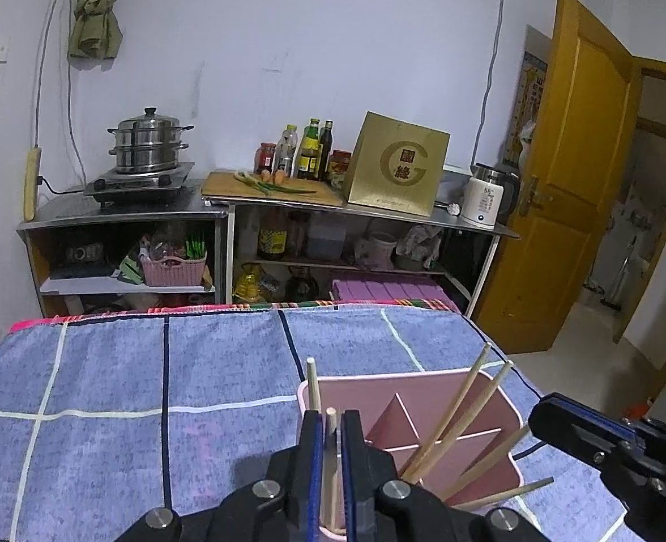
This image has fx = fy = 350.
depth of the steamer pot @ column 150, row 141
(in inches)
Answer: ~38.7 inches
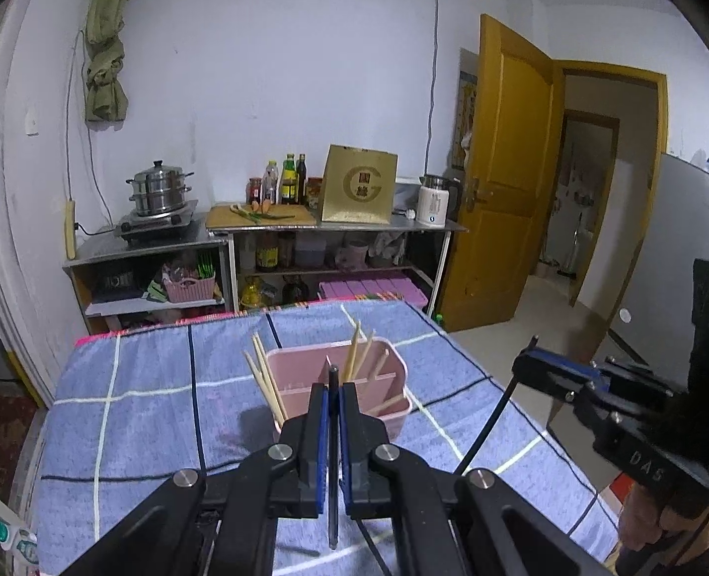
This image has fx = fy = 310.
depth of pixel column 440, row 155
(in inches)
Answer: ~68.3 inches
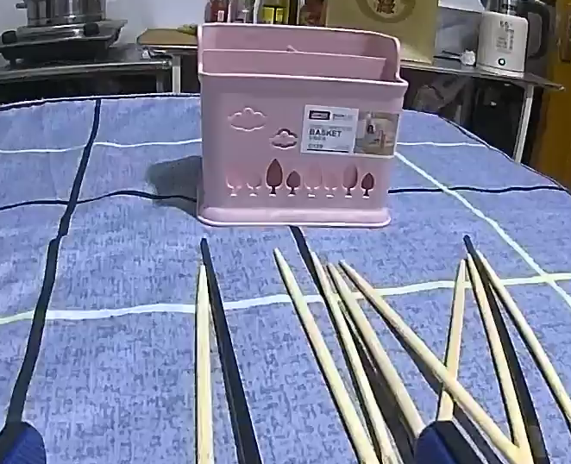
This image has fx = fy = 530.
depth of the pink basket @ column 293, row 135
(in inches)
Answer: ~14.4 inches
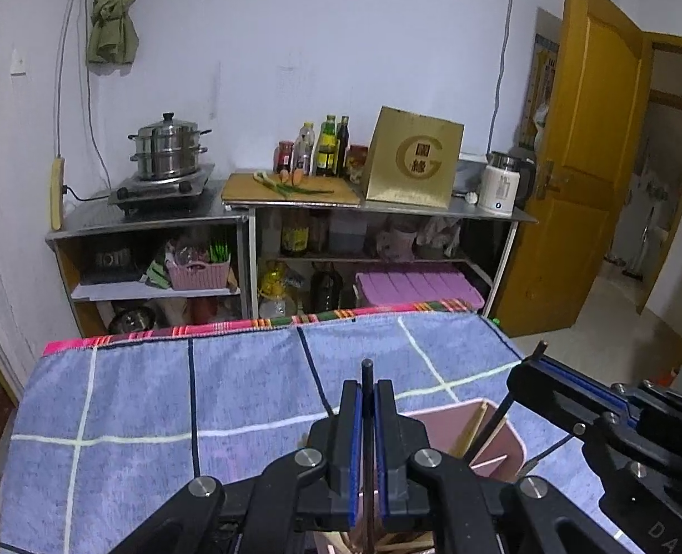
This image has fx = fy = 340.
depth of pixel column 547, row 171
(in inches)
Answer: ~48.3 inches
